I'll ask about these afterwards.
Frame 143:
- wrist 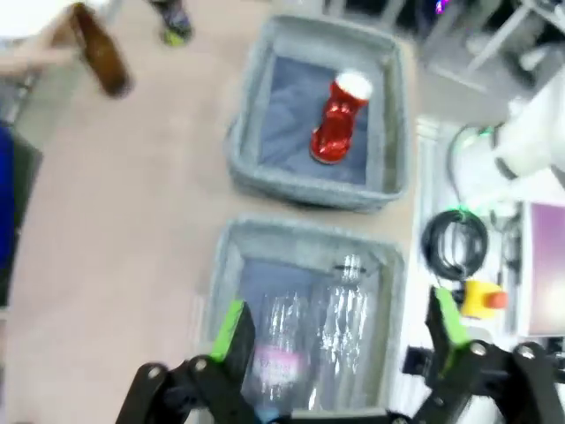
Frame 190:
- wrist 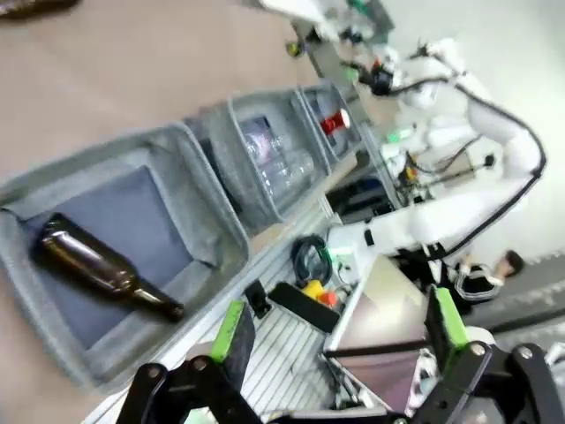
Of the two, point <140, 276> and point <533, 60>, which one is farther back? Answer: point <533, 60>
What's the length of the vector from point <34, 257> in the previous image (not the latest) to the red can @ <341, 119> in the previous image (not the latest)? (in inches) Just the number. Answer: 18.9
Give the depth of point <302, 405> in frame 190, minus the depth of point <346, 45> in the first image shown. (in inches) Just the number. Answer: 10.6
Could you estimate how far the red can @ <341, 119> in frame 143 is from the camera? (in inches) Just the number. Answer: 15.4
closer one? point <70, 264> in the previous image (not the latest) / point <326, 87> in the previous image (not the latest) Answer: point <70, 264> in the previous image (not the latest)
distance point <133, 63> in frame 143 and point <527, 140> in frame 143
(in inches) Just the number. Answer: 26.6
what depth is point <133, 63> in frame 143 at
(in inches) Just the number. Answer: 18.0
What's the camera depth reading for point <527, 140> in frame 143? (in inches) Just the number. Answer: 16.3
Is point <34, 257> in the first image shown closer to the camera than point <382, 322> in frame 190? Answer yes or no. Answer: yes
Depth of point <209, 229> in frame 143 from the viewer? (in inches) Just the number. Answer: 16.5
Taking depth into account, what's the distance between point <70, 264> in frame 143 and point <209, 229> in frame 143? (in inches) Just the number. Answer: 8.3
